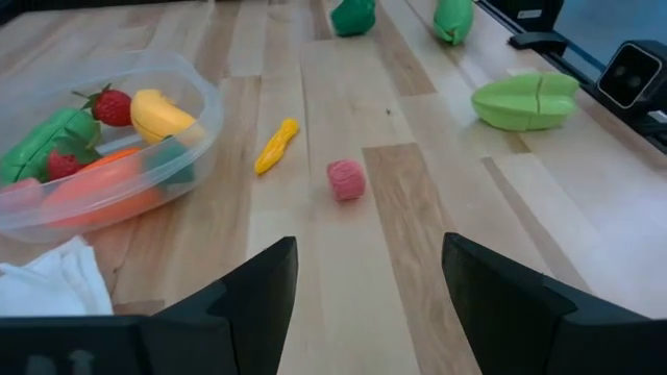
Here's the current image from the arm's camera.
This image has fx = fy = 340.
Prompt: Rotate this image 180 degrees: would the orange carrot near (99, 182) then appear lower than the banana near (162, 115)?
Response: no

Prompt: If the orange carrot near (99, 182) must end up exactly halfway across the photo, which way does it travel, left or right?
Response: right

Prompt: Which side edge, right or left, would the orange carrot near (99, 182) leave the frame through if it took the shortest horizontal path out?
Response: left

